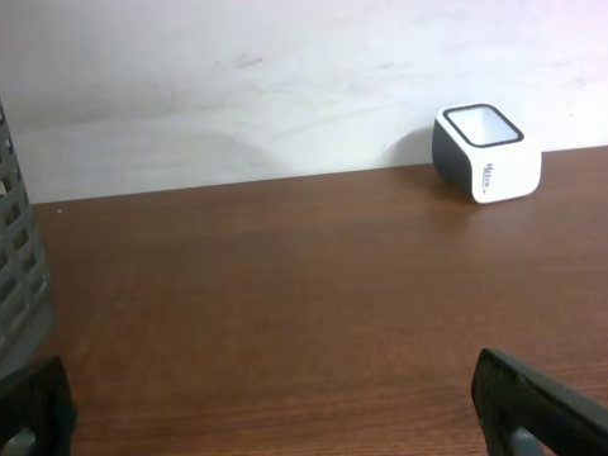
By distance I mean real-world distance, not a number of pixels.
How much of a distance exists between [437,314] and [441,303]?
16 mm

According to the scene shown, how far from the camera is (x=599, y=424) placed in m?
0.064

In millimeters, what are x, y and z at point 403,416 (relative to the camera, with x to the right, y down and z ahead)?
(65, 125, 277)

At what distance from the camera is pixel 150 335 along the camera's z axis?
0.356 m

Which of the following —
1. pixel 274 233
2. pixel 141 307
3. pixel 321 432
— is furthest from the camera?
pixel 274 233

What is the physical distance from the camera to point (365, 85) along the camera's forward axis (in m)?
0.578

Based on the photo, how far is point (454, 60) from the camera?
22.37 inches

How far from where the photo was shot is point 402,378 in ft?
0.995

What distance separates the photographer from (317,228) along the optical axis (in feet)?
1.631

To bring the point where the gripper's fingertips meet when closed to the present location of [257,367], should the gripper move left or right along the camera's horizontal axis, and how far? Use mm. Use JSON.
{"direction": "left", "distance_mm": 29}

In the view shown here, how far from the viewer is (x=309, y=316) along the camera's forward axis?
1.203ft

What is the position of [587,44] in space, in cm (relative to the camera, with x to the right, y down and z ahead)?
(37.3, -24.2, 56.9)

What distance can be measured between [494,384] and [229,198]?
1.737 feet

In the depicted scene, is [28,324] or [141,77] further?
[141,77]

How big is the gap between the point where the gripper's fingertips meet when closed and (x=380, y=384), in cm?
22.8

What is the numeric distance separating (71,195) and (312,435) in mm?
559

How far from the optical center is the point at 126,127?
586 millimetres

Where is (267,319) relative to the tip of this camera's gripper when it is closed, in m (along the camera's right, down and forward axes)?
(-0.025, 0.048, 0.271)

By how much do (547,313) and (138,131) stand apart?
547 millimetres

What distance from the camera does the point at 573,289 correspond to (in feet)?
1.224

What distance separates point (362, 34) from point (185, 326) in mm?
428

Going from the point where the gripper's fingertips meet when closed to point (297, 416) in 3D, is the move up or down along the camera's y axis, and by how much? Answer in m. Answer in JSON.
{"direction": "down", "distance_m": 0.095}

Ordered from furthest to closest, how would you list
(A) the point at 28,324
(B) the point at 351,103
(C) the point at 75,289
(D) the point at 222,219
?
(B) the point at 351,103 > (D) the point at 222,219 > (C) the point at 75,289 > (A) the point at 28,324

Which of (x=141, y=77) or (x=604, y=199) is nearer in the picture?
(x=604, y=199)

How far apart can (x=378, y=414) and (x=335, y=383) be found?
3.8 cm

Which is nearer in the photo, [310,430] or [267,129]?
[310,430]

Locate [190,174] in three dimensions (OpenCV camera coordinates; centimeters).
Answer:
(-17.7, -8.3, 62.8)
